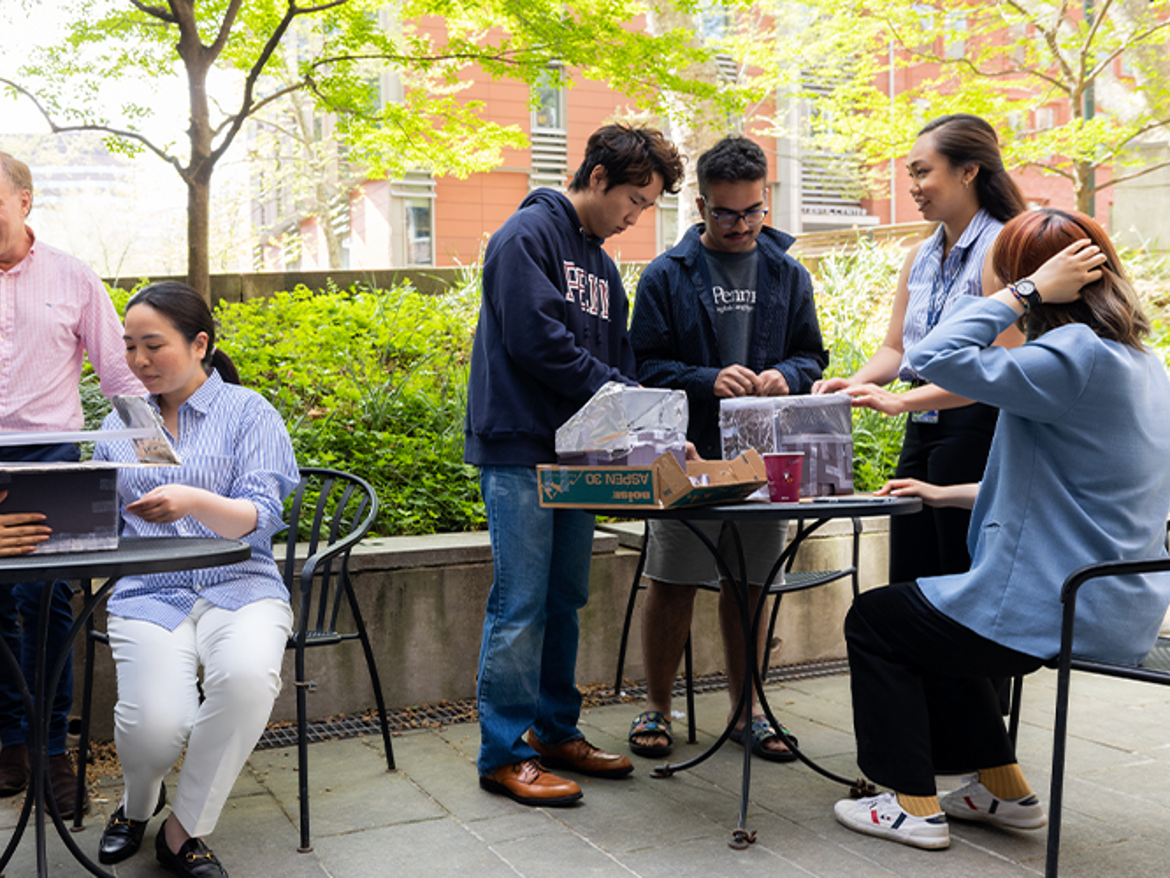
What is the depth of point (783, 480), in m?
2.781
